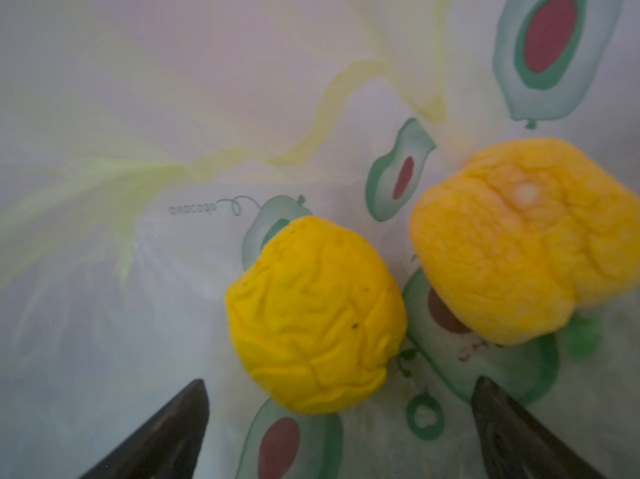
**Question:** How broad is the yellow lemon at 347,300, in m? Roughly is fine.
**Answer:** 0.06 metres.

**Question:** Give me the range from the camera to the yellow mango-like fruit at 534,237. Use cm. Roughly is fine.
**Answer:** 8 centimetres.

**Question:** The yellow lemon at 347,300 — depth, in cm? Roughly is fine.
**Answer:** 10 centimetres.

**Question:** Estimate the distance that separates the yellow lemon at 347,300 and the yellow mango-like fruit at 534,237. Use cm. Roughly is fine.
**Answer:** 6 centimetres.

